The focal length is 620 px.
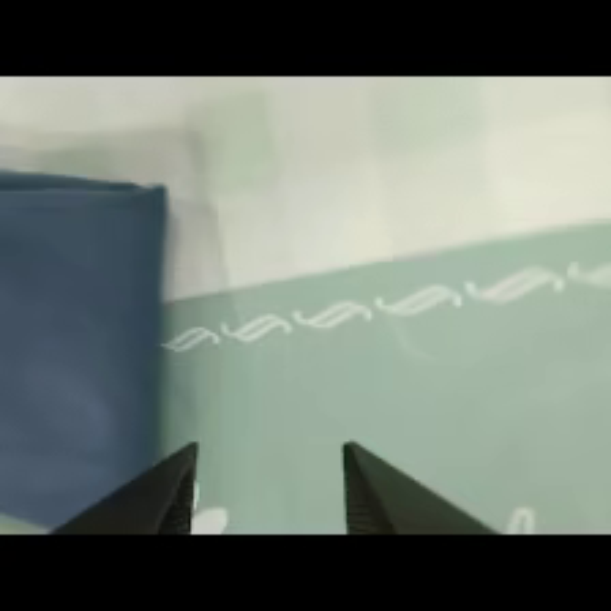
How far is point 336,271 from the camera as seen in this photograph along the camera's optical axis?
0.857 feet

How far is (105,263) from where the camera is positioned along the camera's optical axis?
0.280m

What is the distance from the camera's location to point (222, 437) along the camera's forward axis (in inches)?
11.85

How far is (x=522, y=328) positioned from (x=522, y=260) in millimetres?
26

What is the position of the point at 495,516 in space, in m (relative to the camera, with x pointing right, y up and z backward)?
(0.095, -0.073, -0.258)

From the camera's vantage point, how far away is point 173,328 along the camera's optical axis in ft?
0.980

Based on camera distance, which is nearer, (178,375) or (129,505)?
(129,505)

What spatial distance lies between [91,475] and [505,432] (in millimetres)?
187

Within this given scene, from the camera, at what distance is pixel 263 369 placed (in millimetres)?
284

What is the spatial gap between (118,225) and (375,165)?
114mm

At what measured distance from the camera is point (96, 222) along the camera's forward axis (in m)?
0.278

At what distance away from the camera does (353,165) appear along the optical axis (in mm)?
249

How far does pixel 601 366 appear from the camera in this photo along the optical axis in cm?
22.8

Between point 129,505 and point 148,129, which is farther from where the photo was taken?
point 148,129

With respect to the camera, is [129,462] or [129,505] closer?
[129,505]

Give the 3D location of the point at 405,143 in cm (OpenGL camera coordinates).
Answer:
(5.4, 7.6, -24.0)

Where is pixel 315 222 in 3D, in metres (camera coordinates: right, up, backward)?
(0.021, 0.049, -0.260)

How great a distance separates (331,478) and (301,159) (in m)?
0.140

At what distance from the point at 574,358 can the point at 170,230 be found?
17.6cm

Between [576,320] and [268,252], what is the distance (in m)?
0.124

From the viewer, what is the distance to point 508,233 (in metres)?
0.232
